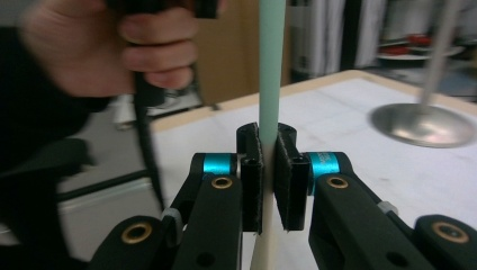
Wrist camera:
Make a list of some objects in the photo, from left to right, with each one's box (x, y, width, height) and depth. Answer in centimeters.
- black chair: [0, 102, 164, 167], 34.7 cm
- brown cardboard panel: [195, 0, 94, 105], 185.6 cm
- round metal stand base: [371, 104, 104, 43], 37.5 cm

